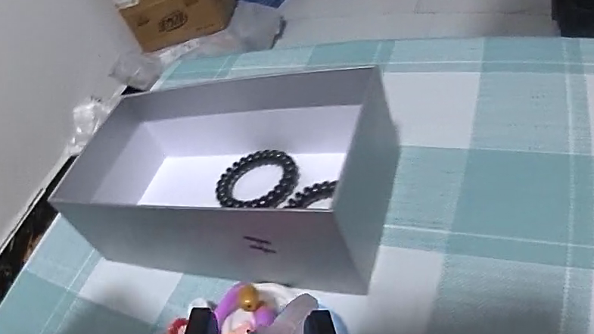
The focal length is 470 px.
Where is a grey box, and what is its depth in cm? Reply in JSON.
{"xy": [138, 191], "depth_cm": 33.2}
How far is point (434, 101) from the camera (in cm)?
28.5
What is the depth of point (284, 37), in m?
1.29
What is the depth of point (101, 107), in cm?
113.0
